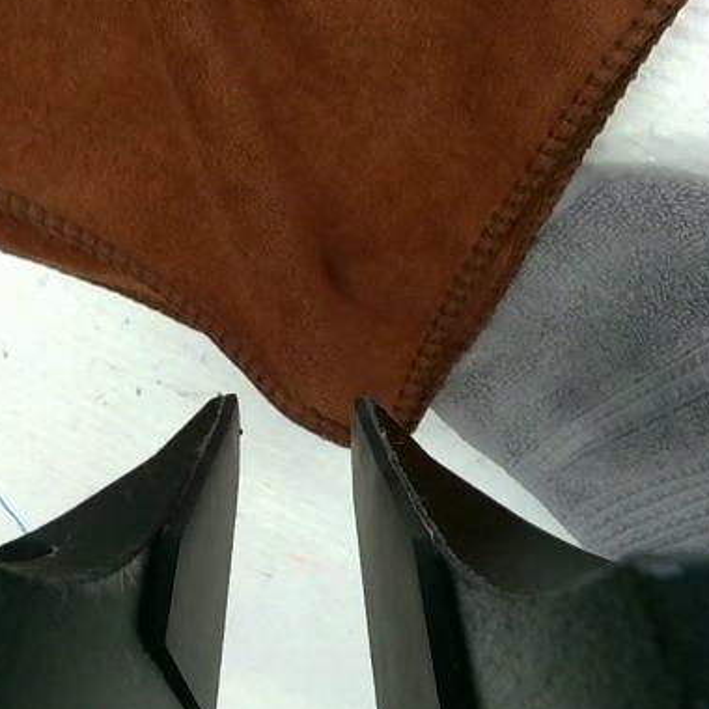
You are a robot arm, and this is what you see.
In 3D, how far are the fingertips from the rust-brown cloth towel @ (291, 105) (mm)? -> Looks like 80 mm.
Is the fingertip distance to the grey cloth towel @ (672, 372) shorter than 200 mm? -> yes
